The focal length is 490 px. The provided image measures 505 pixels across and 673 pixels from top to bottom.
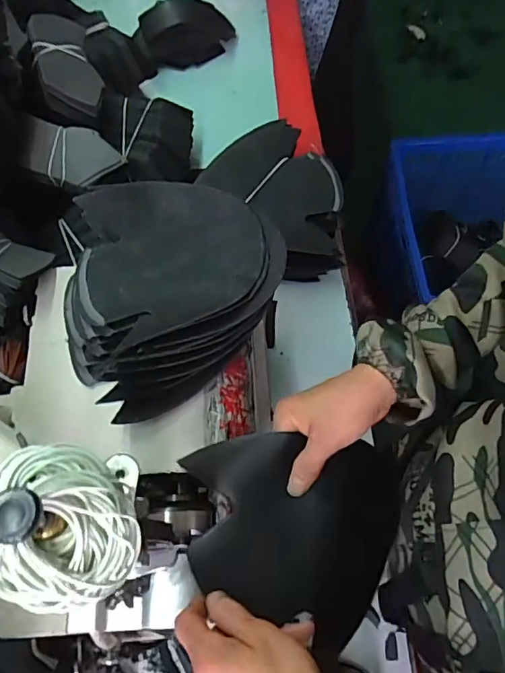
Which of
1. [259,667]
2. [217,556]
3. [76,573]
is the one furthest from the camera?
[217,556]

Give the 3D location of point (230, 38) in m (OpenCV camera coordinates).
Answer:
(-0.037, -0.503, 0.834)

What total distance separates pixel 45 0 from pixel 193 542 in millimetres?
745

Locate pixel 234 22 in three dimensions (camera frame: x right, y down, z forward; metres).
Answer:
(-0.030, -0.530, 0.835)

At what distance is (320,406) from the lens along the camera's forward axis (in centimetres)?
39.5

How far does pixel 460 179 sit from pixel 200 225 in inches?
42.15

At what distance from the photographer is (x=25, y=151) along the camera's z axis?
0.591 metres

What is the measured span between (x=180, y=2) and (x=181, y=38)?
6.2cm

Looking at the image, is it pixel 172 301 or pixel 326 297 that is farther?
pixel 326 297

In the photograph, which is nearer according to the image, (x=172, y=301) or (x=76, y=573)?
(x=76, y=573)

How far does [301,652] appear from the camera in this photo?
31.8 cm

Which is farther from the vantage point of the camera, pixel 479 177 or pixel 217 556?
pixel 479 177

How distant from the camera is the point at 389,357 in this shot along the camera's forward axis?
1.259 ft

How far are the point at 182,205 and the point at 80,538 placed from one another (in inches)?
13.42

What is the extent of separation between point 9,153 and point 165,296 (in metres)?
0.279

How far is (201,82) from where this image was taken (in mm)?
816

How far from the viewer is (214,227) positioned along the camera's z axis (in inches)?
19.29

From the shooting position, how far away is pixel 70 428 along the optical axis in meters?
0.461

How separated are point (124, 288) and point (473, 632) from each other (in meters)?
0.377

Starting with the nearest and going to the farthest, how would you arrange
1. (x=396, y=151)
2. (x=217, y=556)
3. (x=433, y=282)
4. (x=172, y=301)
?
(x=217, y=556)
(x=172, y=301)
(x=396, y=151)
(x=433, y=282)

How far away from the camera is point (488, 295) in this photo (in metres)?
0.384

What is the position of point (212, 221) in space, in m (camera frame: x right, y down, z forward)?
(-0.040, -0.115, 0.491)

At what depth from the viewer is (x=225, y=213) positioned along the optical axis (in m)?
0.493
